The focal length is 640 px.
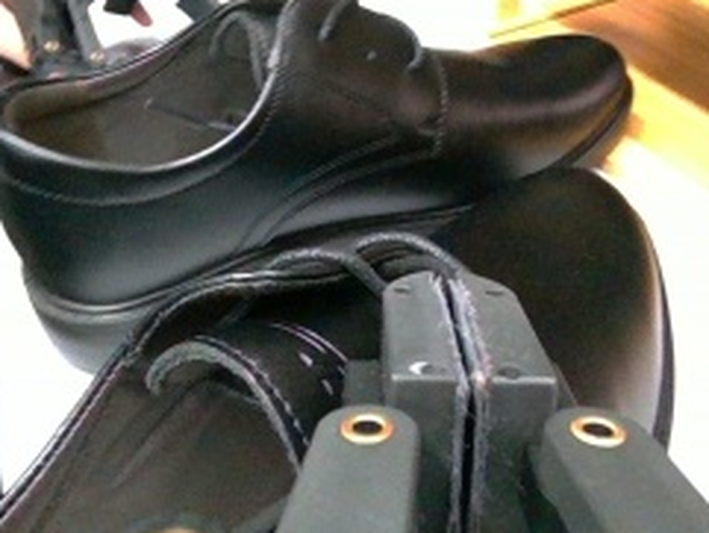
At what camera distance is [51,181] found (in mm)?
193

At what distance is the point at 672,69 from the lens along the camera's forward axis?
362 mm

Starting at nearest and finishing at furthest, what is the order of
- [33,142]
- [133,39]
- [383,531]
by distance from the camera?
1. [383,531]
2. [33,142]
3. [133,39]

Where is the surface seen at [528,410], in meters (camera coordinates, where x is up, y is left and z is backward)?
(-0.017, -0.020, -0.074)

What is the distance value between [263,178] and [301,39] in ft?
0.151

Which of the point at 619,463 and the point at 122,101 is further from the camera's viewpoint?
the point at 122,101

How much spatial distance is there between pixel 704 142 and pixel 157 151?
10.29 inches

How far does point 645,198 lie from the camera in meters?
0.290

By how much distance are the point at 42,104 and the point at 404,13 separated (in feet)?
0.998

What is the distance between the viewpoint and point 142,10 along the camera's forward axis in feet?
1.405

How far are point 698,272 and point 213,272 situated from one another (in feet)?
0.635

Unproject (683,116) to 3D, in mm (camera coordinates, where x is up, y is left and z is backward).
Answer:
(79, -173, -330)

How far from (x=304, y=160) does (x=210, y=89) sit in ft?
0.143

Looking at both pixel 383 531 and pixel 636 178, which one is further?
pixel 636 178

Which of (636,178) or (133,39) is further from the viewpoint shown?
(133,39)

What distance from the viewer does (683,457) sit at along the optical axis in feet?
0.672

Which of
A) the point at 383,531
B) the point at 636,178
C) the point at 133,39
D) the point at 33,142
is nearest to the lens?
the point at 383,531

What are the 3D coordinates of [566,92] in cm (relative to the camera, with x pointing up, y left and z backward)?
(7.7, -9.5, -28.2)

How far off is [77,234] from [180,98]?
60 millimetres

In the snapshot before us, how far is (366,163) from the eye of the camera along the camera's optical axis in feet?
0.753

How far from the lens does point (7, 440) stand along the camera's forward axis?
9.33 inches

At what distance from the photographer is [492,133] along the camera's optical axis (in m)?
0.257

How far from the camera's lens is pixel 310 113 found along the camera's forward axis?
0.210 meters
